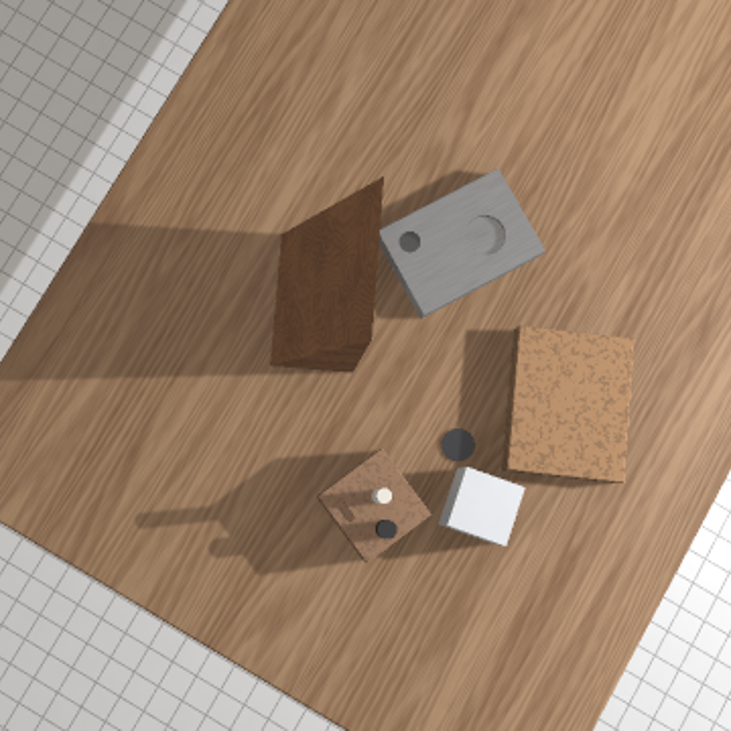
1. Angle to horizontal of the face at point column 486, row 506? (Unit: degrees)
Roughly 0°
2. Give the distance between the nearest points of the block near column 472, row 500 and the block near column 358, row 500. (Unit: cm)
Roughly 1.3 cm
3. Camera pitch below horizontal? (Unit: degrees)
Roughly 81°
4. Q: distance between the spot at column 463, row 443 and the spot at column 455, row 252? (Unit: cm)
Roughly 14.9 cm
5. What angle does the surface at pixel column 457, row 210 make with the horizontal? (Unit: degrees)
Roughly 0°
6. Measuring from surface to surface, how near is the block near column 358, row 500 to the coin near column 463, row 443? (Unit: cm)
Roughly 4.1 cm
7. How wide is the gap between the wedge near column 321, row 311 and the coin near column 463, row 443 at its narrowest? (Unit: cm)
Roughly 8.7 cm
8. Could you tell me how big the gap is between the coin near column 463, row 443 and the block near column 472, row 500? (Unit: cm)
Roughly 0.6 cm
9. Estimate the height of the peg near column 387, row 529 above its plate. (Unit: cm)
Roughly 2.0 cm
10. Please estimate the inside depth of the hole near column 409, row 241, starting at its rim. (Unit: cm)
Roughly 1.5 cm
